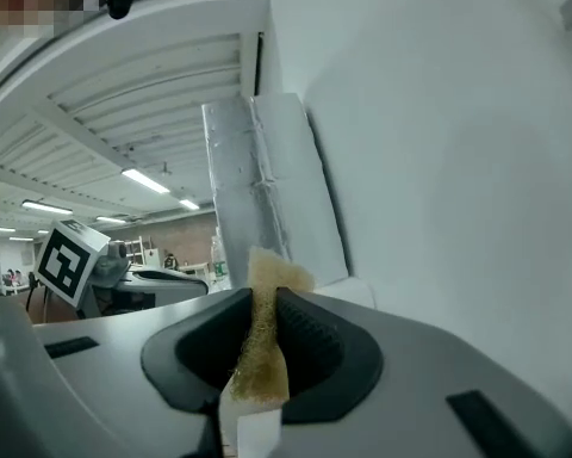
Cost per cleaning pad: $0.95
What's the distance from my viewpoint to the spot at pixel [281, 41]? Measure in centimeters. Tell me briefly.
I'd estimate 56.9 cm.
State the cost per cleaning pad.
$0.95 per pad
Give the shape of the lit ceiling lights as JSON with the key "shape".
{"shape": "long, narrow strips"}
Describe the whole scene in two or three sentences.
A gripper in the foreground holds a tan, spongy-looking item between its dark jaws, with a pale surface rising on the right. A tall silver and white object stands behind it. On the left, a large room with a white ceiling and bright strip lights stretches into the background.
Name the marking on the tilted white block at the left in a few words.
A black-and-white square fiducial pattern
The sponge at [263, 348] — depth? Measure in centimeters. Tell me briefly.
Looks like 10.4 cm.
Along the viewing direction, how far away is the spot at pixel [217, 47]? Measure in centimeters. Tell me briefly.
The camera is 87.9 cm from the spot at pixel [217, 47].
